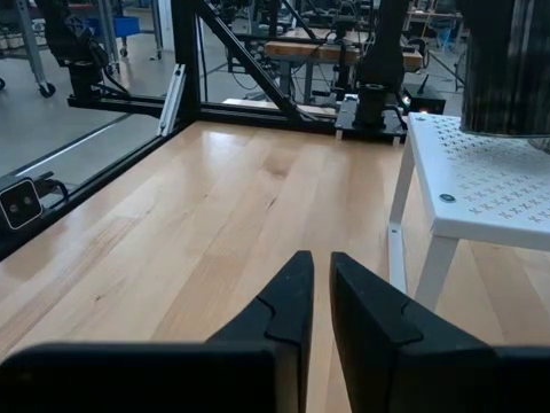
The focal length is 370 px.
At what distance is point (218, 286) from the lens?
0.348 metres

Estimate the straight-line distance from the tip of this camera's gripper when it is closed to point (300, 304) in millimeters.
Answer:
38

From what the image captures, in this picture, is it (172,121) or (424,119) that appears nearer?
(424,119)

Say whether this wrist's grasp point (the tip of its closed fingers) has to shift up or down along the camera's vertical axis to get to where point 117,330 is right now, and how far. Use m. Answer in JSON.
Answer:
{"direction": "down", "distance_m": 0.081}

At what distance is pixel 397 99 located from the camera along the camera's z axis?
28.79 inches

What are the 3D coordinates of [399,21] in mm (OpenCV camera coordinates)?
(199, -295, 583)

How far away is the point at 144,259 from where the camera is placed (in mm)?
379

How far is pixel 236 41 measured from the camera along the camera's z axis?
26.97 inches

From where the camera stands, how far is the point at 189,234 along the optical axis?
41.8 cm

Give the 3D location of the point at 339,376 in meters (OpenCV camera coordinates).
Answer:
(0.047, 0.123, 0.268)

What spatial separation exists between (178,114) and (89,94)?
0.229 meters

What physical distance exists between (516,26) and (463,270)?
23.7 centimetres

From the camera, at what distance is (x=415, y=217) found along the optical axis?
0.463 metres

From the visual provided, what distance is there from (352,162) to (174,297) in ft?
1.255

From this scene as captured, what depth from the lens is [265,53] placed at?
1.872 metres

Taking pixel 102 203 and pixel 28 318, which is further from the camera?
pixel 102 203

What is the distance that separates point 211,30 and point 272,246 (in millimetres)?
483

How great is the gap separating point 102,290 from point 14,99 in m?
4.010

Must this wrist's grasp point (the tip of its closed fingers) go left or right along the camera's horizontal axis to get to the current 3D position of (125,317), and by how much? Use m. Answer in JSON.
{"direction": "left", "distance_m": 0.139}

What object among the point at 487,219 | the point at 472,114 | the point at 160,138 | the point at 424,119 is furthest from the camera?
the point at 160,138

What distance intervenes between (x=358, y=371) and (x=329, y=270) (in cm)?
29.6

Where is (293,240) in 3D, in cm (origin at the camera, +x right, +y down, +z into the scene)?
(2.1, 3.7, 41.5)

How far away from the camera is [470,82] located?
253mm

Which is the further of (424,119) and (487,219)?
(424,119)

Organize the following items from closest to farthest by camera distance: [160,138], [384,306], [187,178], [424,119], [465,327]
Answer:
1. [384,306]
2. [465,327]
3. [424,119]
4. [187,178]
5. [160,138]

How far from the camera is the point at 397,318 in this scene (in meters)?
0.066

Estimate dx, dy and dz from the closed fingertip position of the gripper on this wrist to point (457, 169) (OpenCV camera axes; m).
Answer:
(0.117, -0.045, 0.154)
